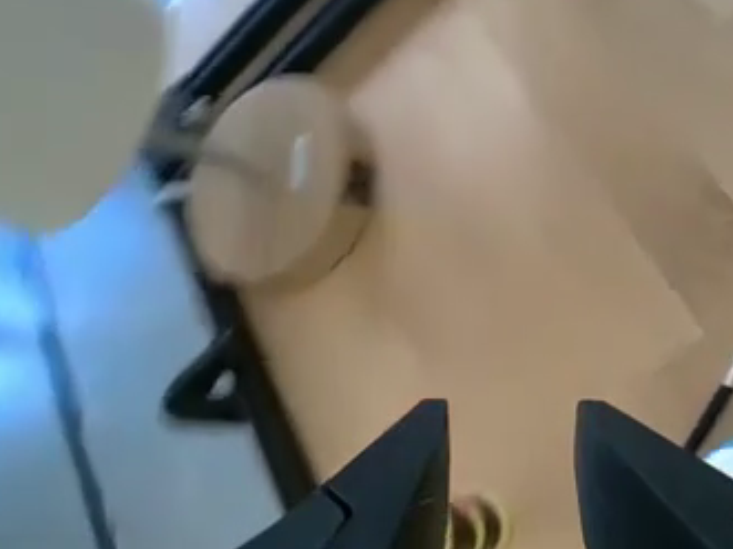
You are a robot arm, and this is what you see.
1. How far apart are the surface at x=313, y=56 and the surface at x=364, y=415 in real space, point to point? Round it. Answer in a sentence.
distance from the surface at x=313, y=56 to the surface at x=364, y=415 is roughly 0.25 metres
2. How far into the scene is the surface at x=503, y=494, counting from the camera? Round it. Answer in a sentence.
The surface at x=503, y=494 sits 0.37 metres from the camera.
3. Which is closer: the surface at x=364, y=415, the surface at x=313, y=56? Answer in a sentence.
For the surface at x=364, y=415 versus the surface at x=313, y=56, closer to the camera is the surface at x=364, y=415.
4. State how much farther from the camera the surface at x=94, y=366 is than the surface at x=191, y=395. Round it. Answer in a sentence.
The extra depth of the surface at x=94, y=366 over the surface at x=191, y=395 is 1.54 metres.
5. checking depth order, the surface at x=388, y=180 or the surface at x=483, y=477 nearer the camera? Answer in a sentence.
Looking at the surface at x=388, y=180 and the surface at x=483, y=477, what sits nearer the lens is the surface at x=483, y=477.
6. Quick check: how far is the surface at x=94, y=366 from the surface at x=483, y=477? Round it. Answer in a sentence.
distance from the surface at x=94, y=366 to the surface at x=483, y=477 is roughly 1.84 metres
